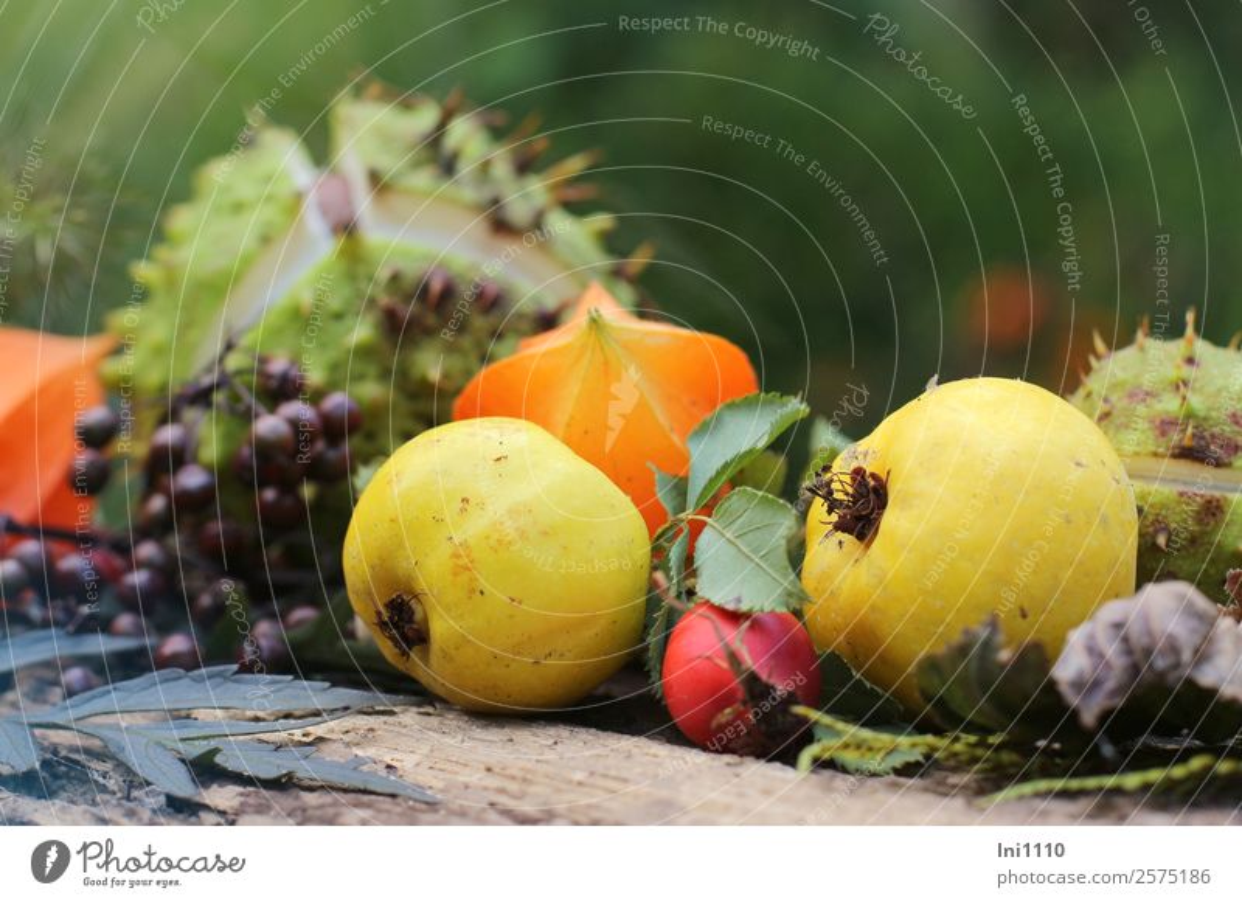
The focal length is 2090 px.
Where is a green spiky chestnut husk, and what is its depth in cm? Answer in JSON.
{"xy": [360, 267], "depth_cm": 28.4}
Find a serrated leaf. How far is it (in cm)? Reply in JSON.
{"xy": [211, 696], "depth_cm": 23.2}
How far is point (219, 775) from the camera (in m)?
0.22
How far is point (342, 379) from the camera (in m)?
0.28
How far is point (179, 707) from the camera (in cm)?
23.0
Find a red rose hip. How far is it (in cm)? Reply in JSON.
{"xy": [739, 679], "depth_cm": 21.6}
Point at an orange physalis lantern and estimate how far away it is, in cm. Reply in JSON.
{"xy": [615, 390], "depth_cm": 24.5}
